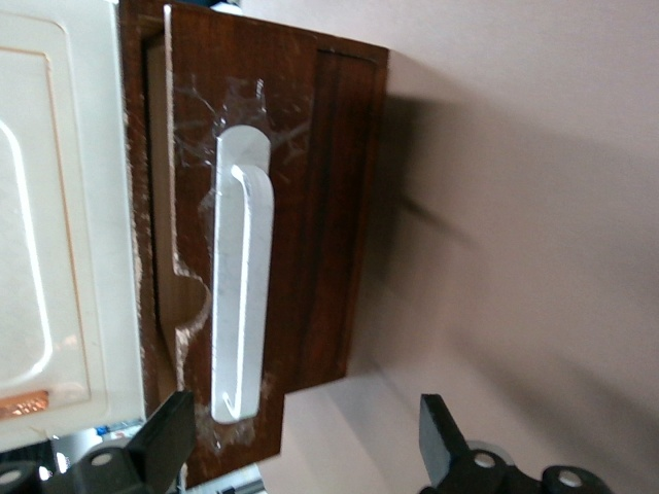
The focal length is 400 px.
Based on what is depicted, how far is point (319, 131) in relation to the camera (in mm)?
338

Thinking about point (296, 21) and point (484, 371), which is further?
point (296, 21)

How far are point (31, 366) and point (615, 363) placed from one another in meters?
0.40

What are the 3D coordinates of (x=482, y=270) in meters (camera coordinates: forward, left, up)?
(0.279, -0.105, -0.012)

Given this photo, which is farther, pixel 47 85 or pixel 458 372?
pixel 458 372

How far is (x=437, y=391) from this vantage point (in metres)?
0.33

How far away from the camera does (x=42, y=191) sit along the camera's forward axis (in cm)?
27.2

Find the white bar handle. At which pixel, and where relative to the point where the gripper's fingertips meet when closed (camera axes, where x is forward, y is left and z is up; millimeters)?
[242,279], offset (65, 40, 37)

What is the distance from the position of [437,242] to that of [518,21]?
0.15 m

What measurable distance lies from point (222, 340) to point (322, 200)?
0.16m

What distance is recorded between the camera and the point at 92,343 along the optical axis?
0.32 m

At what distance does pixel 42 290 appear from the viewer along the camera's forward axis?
29.3 cm

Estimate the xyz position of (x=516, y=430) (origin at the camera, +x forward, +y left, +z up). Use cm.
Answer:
(26.5, -12.3, -11.9)

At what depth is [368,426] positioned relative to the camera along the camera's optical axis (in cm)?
43.3

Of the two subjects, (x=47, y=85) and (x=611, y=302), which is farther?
(x=47, y=85)

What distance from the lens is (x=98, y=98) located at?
268 millimetres

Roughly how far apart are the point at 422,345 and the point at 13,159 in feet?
1.08

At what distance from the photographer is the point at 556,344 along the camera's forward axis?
0.773ft
